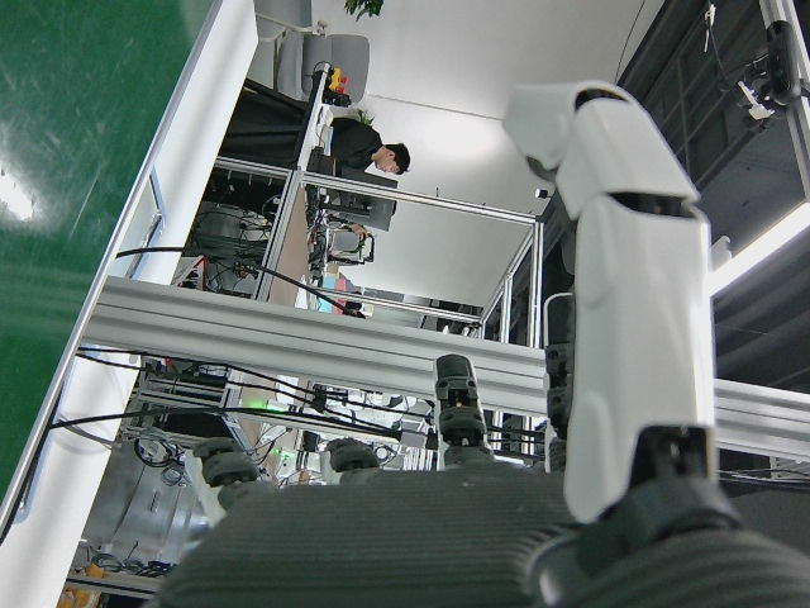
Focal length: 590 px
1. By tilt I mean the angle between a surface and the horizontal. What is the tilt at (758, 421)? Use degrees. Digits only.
90
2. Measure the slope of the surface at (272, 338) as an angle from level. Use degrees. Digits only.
84
